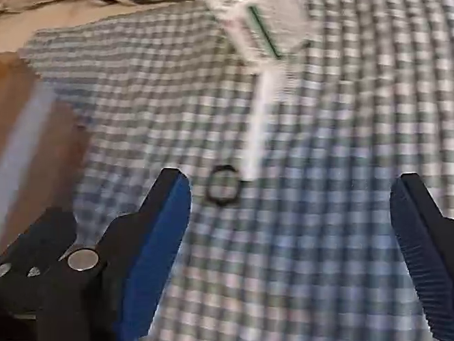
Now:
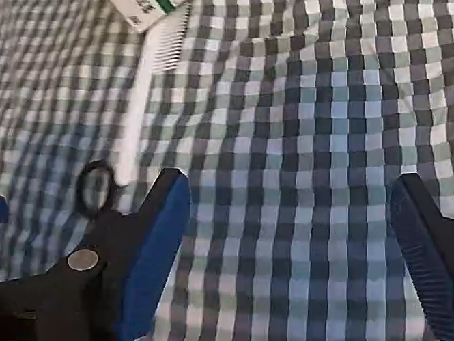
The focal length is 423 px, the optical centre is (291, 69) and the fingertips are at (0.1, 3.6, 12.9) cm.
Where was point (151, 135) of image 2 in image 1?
[270, 146]
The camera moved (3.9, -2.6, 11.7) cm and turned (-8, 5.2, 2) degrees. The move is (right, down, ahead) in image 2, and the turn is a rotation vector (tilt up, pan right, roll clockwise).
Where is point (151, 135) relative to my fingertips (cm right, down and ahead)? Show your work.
Same point in image 1: (270, 146)
Lens distortion: too large to triangulate
Depth ~ 26.7 cm
Right of the camera ~ -9.2 cm
Down from the camera ~ 4.4 cm
From the fingertips = (right, down, depth) - fingertips = (-9.2, 4.4, 26.7) - (0.1, 3.6, 12.9) = (-9.3, 0.8, 13.8) cm
Between the fingers? no
